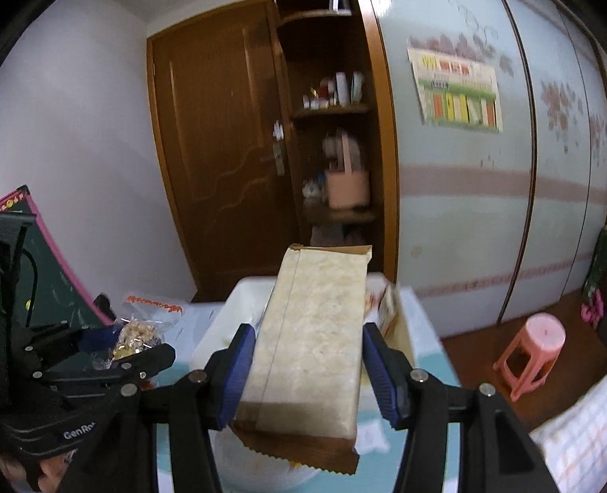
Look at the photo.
Is the white bin at (227,325) further back in the scene than the spot at pixel (426,310)?
A) No
B) Yes
A) No
What distance separates the spot at pixel (345,56) from the camera?
A) 174.2 cm
B) 359.3 cm
C) 84.5 cm
D) 40.9 cm
C) 84.5 cm
The spot at pixel (466,339) and the long tan snack pack at (313,340): which one is nearer to the camera?
A) the spot at pixel (466,339)
B) the long tan snack pack at (313,340)
B) the long tan snack pack at (313,340)
Please report the distance between the lens and the spot at pixel (281,98).
A) 120.6 cm
B) 64.5 cm
C) 225.5 cm
D) 421.6 cm
A) 120.6 cm
Find the depth of the spot at pixel (369,181).
A) 95.0 cm
B) 182.4 cm
C) 25.8 cm
D) 49.5 cm
A) 95.0 cm
Of the spot at pixel (383,383) and the spot at pixel (329,365), which one is farther from the camera?
A) the spot at pixel (383,383)
B) the spot at pixel (329,365)
B) the spot at pixel (329,365)
Distance from the long tan snack pack at (313,340) to the white bin at (227,325)?
A) 23.8 cm
B) 34.8 cm
C) 50.9 cm
D) 16.3 cm
B) 34.8 cm
